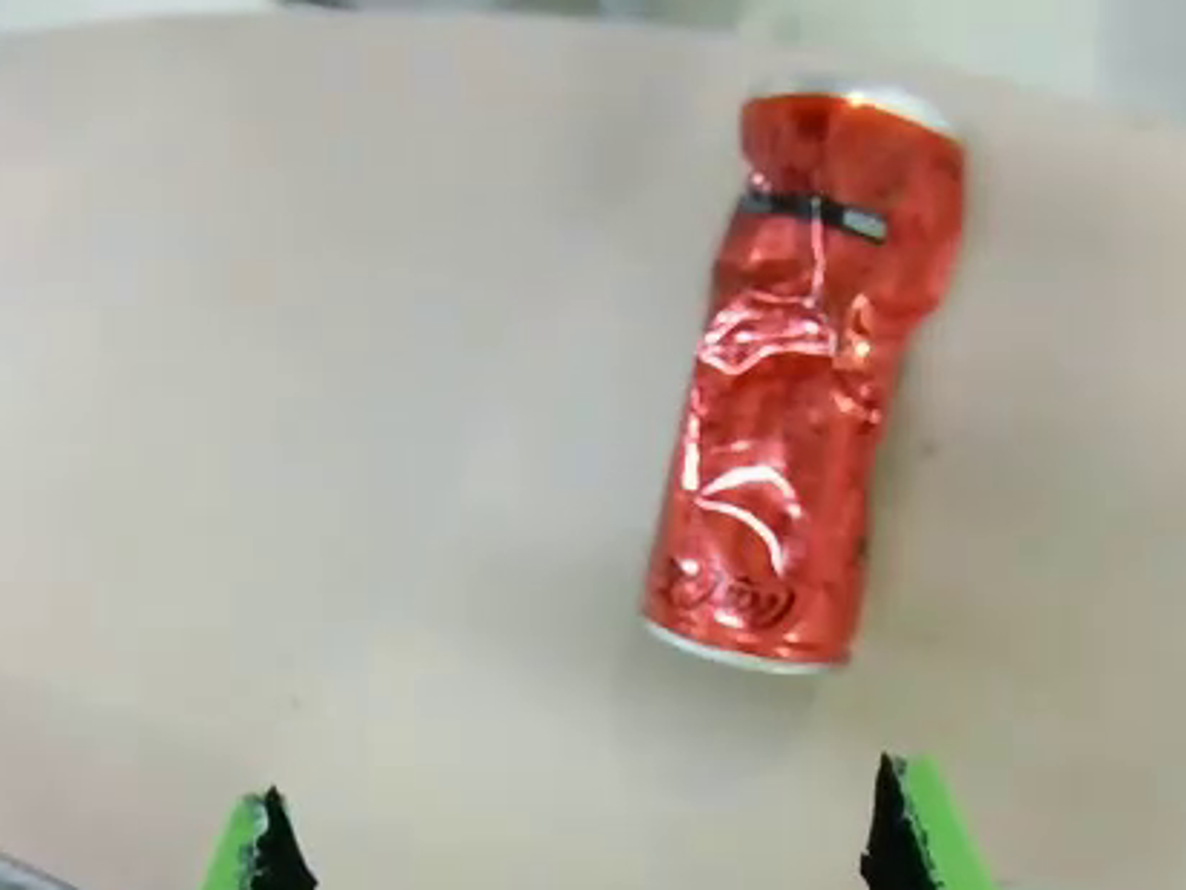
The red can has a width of 1.7 inches.
